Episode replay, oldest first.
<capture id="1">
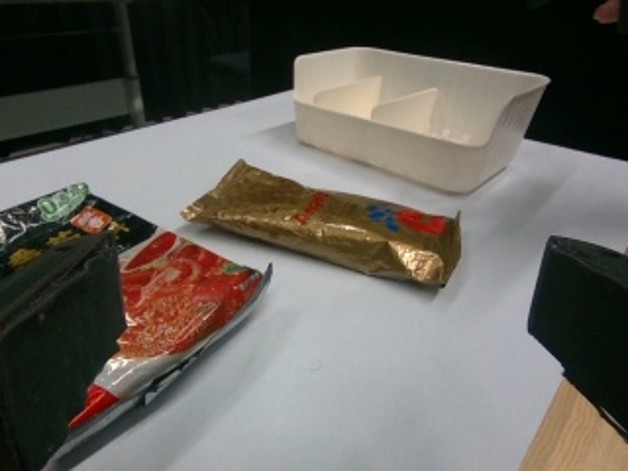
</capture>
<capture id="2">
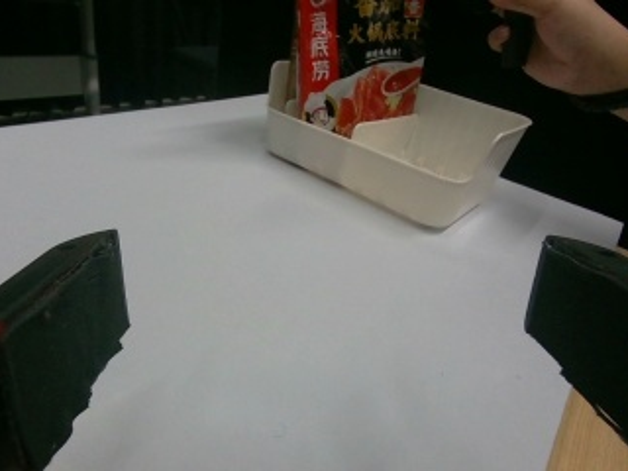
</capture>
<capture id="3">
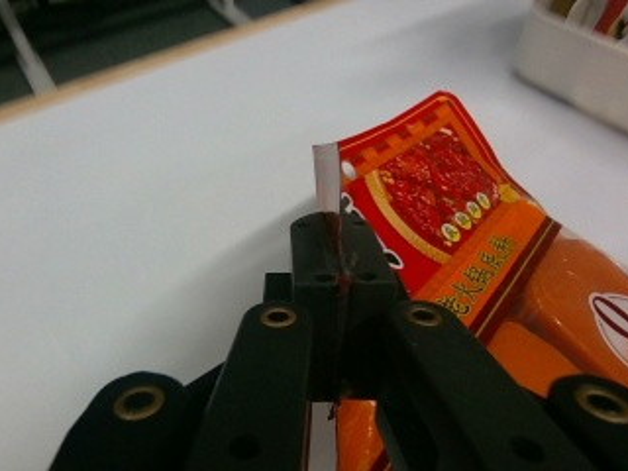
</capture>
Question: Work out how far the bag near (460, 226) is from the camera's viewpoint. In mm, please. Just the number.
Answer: 182

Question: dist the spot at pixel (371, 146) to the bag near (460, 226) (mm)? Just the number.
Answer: 50

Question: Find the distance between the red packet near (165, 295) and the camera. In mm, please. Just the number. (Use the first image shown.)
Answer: 207

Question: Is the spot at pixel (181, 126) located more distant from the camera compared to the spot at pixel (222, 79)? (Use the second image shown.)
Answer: no

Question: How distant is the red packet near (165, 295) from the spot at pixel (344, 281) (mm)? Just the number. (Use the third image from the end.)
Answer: 124

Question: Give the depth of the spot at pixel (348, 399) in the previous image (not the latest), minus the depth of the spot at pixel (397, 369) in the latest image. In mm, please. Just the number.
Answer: 141

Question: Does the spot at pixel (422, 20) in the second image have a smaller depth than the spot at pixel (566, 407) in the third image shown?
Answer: no

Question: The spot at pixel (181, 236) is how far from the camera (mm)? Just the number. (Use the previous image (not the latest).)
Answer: 300

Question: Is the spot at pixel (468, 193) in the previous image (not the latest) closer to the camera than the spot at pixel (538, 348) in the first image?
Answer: no

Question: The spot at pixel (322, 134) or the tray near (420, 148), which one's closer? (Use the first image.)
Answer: tray near (420, 148)

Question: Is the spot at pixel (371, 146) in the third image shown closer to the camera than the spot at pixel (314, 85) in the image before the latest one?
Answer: yes

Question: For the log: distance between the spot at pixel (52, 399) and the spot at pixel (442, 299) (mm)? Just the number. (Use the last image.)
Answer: 161

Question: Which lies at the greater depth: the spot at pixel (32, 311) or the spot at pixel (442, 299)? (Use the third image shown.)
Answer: spot at pixel (32, 311)

